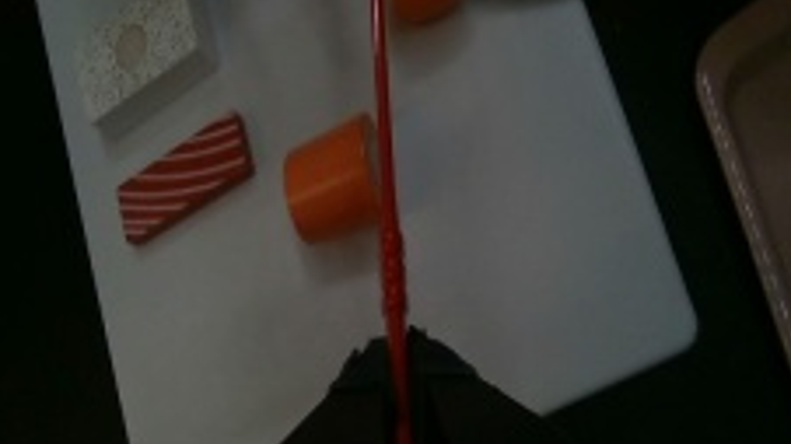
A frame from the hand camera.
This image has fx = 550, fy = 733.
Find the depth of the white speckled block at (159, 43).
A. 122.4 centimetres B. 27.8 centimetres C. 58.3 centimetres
B
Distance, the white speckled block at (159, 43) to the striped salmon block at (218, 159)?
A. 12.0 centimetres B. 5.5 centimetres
B
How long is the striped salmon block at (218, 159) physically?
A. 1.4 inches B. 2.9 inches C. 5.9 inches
B
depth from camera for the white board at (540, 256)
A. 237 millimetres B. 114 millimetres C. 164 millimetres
A
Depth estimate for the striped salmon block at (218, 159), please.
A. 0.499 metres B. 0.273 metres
B
